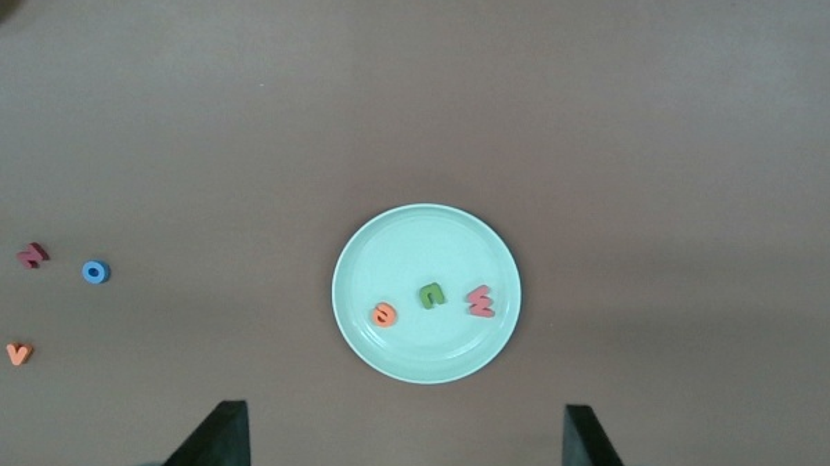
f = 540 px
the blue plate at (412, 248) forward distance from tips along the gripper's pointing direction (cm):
41
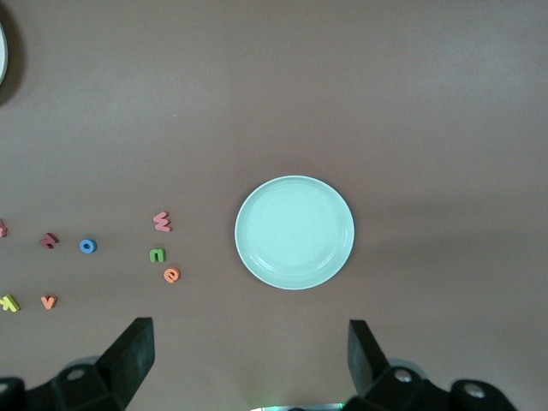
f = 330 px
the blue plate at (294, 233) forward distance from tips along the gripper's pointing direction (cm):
41
